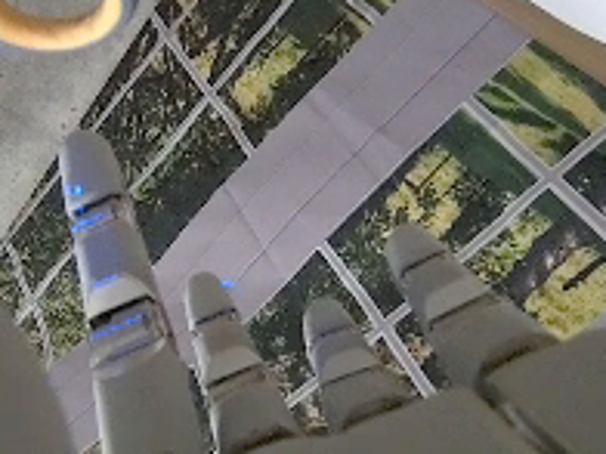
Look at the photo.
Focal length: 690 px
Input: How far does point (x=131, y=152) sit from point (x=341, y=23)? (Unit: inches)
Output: About 13 inches.
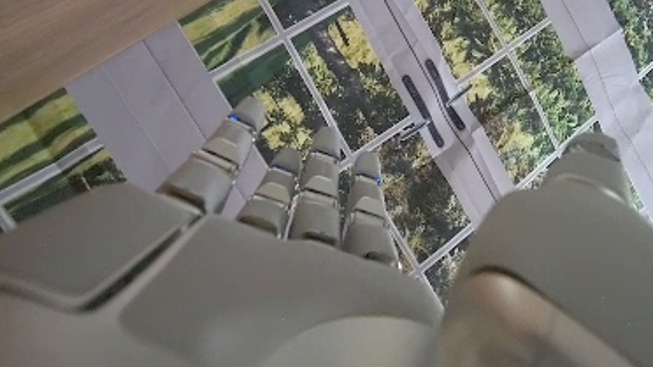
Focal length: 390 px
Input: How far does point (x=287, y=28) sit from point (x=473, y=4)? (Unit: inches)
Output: About 13 inches.
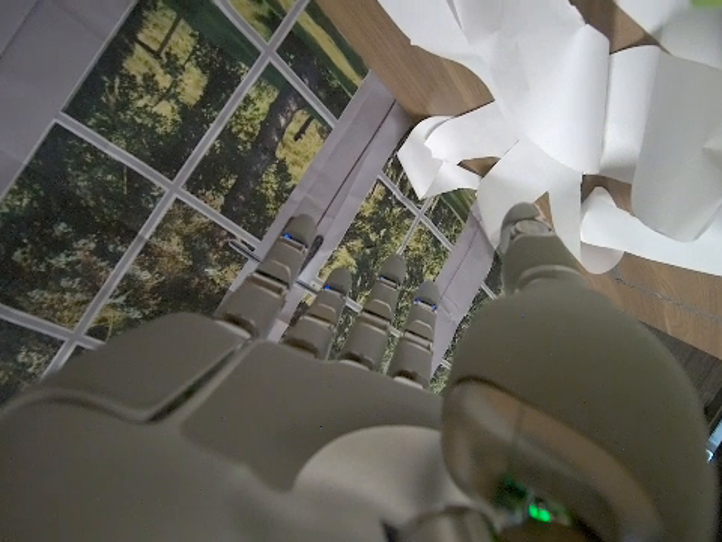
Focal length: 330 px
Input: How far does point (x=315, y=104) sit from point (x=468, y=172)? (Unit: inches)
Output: About 11 inches.
